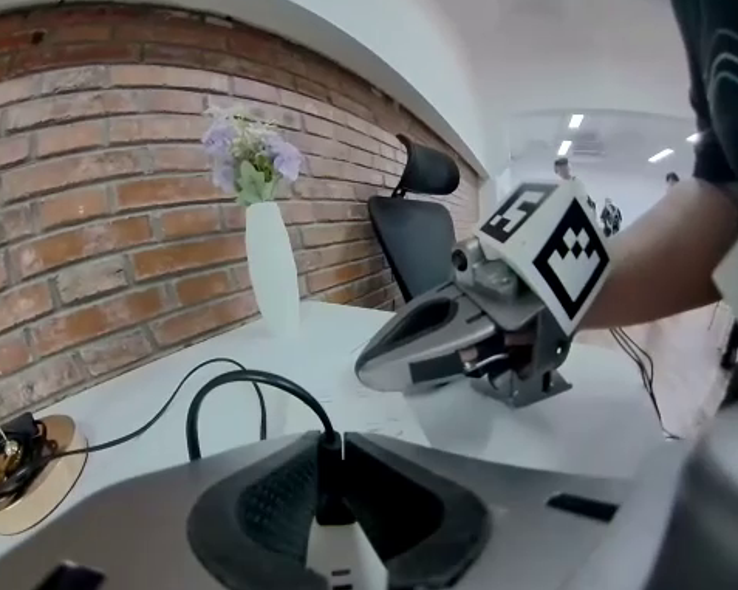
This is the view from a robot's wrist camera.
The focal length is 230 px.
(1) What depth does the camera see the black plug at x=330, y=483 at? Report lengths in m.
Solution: The depth of the black plug at x=330, y=483 is 0.093 m.
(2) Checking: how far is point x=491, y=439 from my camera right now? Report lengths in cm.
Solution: Measured from the camera, point x=491, y=439 is 14.9 cm away.
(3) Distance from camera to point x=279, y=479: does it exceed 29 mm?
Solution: yes
